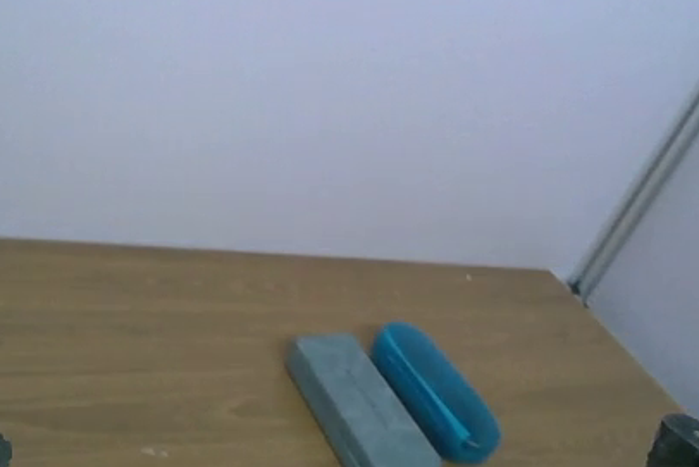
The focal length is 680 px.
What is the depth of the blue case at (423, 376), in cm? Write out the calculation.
True span ≈ 15.2 cm
Endpoints: (387, 326), (484, 458)
Span in pixels = √((484 - 387)² + (458 - 326)²) = 164 px
Distance = focal length · true span / span in pixels = 680 · 15.2 / 164 = 63.0 cm
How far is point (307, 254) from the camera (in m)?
0.80
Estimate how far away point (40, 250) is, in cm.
64.7
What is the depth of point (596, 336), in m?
0.88
